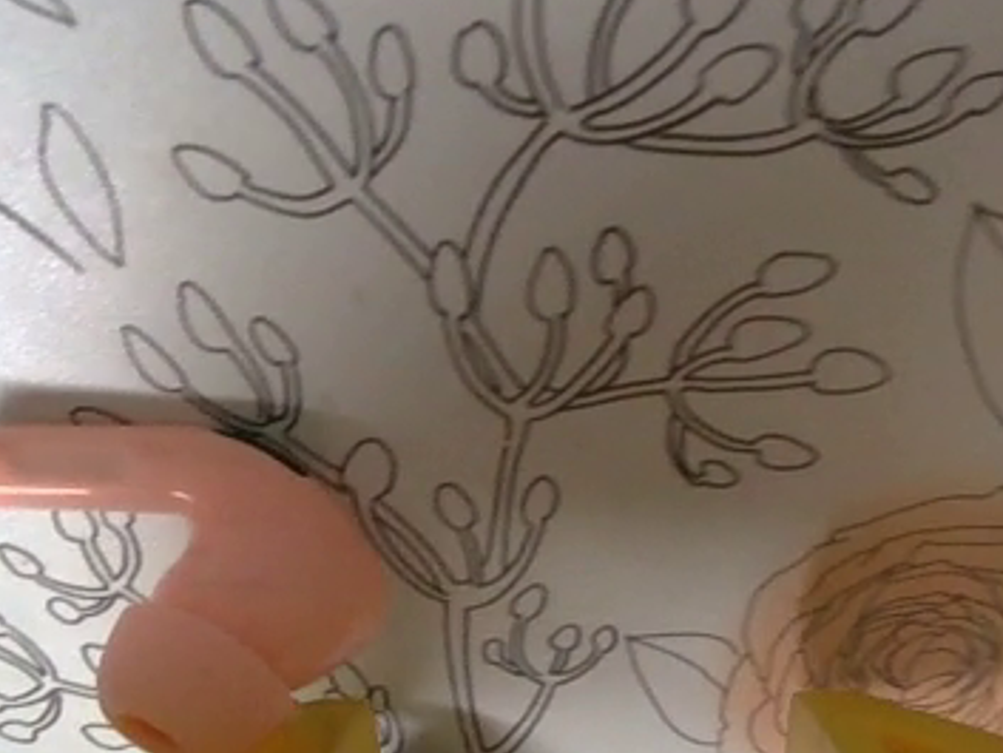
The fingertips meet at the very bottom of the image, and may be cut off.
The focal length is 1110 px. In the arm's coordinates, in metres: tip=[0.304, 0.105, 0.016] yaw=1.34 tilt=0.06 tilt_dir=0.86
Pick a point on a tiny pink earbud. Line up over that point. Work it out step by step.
Tiny pink earbud: pixel (268, 600)
Where the gripper would land: (579, 688)
Gap right in the image ≈ -0.022 m
Gap up in the image ≈ 0.023 m
Image right, in the arm's axes = (cos(yaw), sin(yaw)) = (cos(1.34), sin(1.34)) = (0.229, 0.973)
Image up, in the arm's axes = (-sin(yaw), cos(yaw)) = (-0.973, 0.229)
Move = gap right * image right + gap up * image up = -0.022 * (0.229, 0.973) + 0.023 * (-0.973, 0.229) = (-0.027, -0.016) m
New position = tip + move = (0.304, 0.105) + (-0.027, -0.016) = (0.277, 0.089) m
Length of the move = sqrt((-0.027)^2 + (-0.016)^2) = 0.031 m
Lined up before moving (within 0.02 m)? 0.031 >= 0.02, so no
